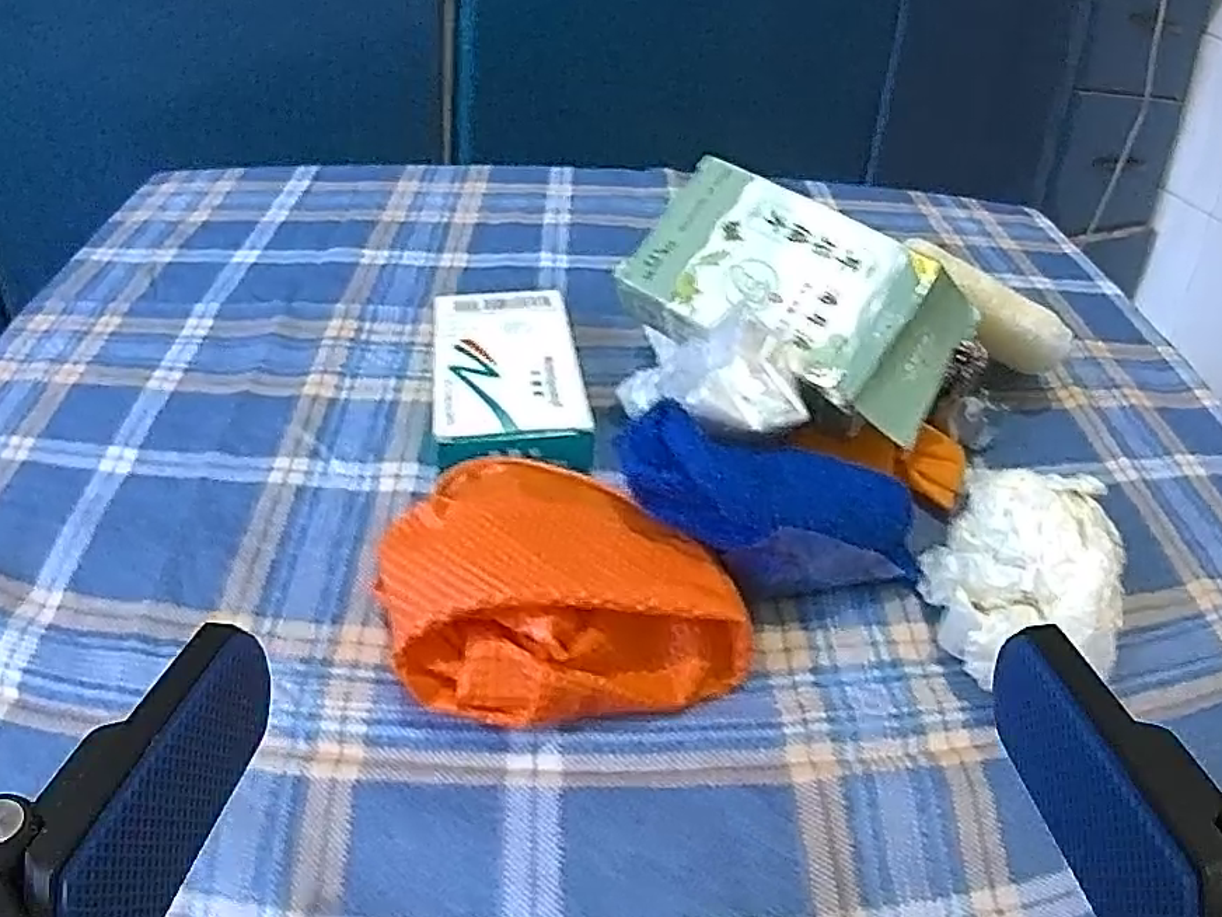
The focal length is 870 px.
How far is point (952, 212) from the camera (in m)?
0.496
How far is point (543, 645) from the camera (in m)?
0.187
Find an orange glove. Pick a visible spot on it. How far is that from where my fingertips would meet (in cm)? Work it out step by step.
Where the fingertips would meet: pixel (638, 606), depth: about 13.1 cm
Orange glove: pixel (537, 602), depth: about 18.7 cm
Ahead = object depth - fingertip depth = 18.7 - 13.1 = 5.6 cm
Right of the fingertips: about -2.2 cm
Down from the fingertips: about 1.4 cm
Straight-line distance = sqrt(ahead^2 + right^2 + down^2) = sqrt(5.6^2 + (-2.2)^2 + 1.4^2) = 6.2 cm
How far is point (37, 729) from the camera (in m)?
0.172
